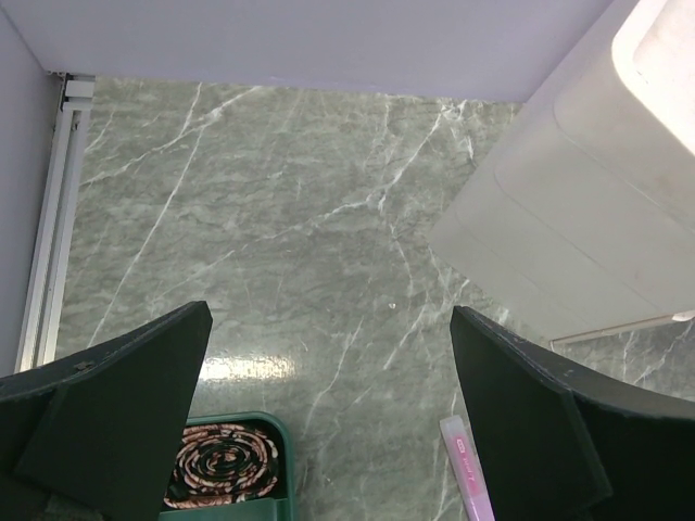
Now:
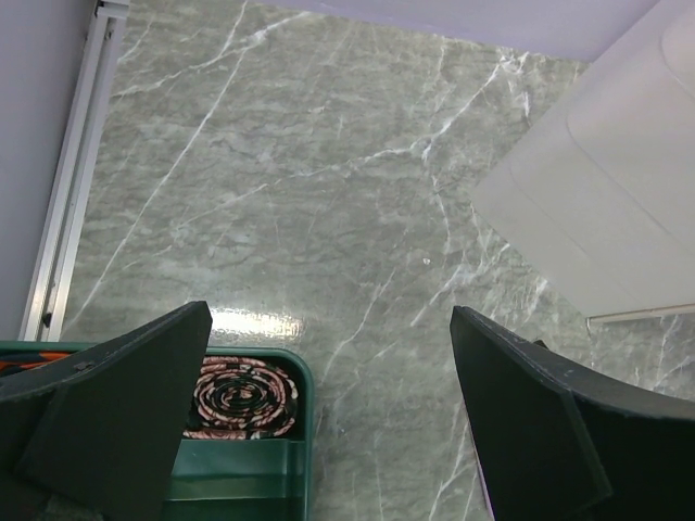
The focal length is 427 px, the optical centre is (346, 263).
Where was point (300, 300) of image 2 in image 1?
[276, 357]
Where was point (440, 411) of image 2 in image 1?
[420, 449]
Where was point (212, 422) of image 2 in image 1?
[199, 490]
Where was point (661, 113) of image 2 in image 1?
[566, 166]
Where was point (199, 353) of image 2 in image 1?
on the gripper
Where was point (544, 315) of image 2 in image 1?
hidden
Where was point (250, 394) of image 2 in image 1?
[234, 456]
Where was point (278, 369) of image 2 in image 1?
[257, 431]
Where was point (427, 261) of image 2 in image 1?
[392, 305]
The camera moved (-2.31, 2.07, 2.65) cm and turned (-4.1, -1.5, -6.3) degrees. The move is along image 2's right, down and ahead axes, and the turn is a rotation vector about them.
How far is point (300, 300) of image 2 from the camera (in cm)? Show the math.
Match in image 1: (276, 357)
Lens distortion: small
Corrected for the turn = (276, 357) rotated by (4.1, 1.5, 6.3) degrees = (280, 318)
Shift in x = 280 - 300 = -20 px
Pixels from centre = 280 - 346 = -66 px
Depth = (focal length * move right - pixels from centre * move ahead) / shift = (427 * (-2.31) - (-66) * 2.65) / (-20) = (-986.37 - (-174.9)) / (-20) = -811.47 / (-20) = 40.6 cm
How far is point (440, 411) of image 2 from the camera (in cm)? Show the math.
Match in image 1: (420, 449)
Lens distortion: small
Corrected for the turn = (420, 449) rotated by (4.1, 1.5, 6.3) degrees = (411, 422)
Shift in x = 411 - 440 = -29 px
Pixels from centre = 411 - 346 = 65 px
Depth = (focal length * move right - pixels from centre * move ahead) / shift = (427 * (-2.31) - 65 * 2.65) / (-29) = (-986.37 - 172.25) / (-29) = -1158.62 / (-29) = 40.0 cm
